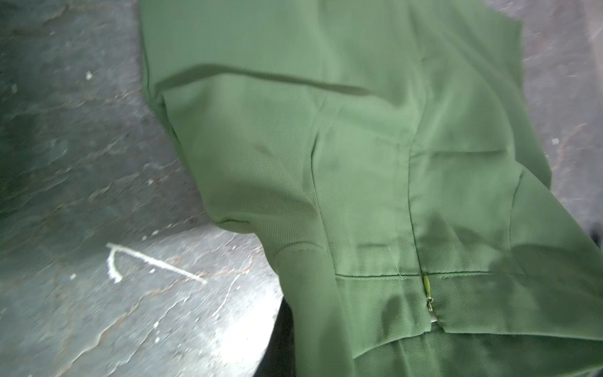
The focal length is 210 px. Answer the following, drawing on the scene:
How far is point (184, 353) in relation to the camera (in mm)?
154

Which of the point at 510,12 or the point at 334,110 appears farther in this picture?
the point at 510,12

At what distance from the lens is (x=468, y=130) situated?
22.2cm

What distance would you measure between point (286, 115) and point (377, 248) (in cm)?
12.7

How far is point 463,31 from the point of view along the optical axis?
10.36 inches

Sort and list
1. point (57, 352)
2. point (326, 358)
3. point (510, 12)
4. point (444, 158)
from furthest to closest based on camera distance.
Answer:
1. point (510, 12)
2. point (444, 158)
3. point (57, 352)
4. point (326, 358)

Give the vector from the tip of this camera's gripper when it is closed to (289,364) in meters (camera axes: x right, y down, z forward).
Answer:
(-0.003, -0.001, -0.035)

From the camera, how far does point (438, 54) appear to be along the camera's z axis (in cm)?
23.7

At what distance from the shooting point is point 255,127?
0.166m

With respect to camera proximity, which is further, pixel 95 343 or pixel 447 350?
pixel 447 350

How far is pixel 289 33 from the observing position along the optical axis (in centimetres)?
18.4

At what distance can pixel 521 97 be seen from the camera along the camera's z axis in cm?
28.8

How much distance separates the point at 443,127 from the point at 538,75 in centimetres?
26.6

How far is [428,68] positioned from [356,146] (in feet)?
0.425

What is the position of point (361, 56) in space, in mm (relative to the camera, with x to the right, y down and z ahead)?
(58, -111, 202)

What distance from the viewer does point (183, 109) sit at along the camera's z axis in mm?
161

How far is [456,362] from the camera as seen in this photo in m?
0.164

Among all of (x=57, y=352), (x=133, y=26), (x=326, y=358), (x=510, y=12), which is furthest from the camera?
(x=510, y=12)

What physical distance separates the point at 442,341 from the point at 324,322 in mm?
160

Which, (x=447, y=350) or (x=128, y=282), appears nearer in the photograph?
(x=128, y=282)

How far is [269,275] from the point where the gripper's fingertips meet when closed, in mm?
89

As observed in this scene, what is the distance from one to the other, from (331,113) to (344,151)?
0.106 ft

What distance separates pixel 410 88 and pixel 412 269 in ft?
0.526

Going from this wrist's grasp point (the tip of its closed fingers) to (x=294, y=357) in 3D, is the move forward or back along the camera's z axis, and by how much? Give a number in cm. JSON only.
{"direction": "back", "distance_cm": 3.1}

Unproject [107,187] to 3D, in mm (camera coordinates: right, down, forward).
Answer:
(-135, 4, 146)

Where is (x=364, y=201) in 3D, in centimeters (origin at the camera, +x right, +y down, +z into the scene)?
(5.4, 1.7, 18.0)

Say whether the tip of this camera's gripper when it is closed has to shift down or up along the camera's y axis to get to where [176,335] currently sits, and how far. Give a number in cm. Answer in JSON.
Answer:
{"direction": "down", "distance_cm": 5.5}
